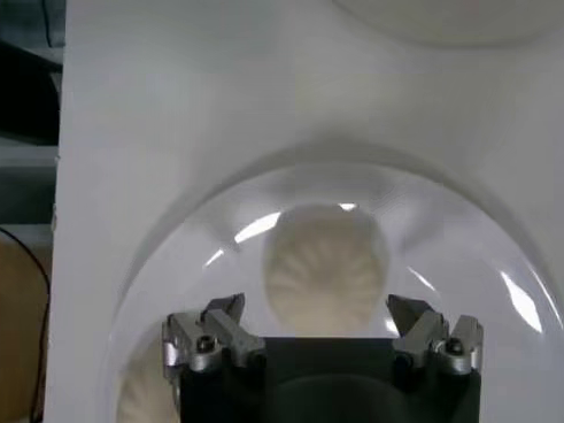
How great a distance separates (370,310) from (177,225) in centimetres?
15.5

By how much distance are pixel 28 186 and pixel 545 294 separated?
93.7cm

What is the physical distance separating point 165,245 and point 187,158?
0.069 metres

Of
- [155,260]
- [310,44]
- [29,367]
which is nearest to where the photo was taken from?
[155,260]

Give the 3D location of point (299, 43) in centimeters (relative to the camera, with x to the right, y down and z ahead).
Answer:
(1.3, -12.9, 28.7)

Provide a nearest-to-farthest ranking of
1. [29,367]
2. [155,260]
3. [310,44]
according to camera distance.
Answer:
[155,260] → [310,44] → [29,367]

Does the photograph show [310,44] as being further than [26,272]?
No

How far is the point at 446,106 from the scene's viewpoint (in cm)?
27.7

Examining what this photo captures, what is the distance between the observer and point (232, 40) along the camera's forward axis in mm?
291

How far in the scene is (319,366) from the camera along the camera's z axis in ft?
0.491

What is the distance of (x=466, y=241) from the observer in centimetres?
25.6

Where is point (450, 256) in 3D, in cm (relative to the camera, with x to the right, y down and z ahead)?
(11.9, 3.2, 26.0)

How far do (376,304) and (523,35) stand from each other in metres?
0.233

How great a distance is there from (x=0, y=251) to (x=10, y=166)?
36.7 centimetres

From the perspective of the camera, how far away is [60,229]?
0.948ft

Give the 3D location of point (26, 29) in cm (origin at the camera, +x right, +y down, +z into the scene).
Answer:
(-58.8, -42.0, 89.2)

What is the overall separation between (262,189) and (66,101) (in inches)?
6.73

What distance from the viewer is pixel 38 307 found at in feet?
3.430

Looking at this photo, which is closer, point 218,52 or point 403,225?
point 403,225

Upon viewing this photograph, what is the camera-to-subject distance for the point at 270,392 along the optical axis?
5.28 inches

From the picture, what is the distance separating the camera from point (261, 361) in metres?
0.150

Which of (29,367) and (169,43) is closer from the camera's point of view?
(169,43)

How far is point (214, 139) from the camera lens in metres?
0.287
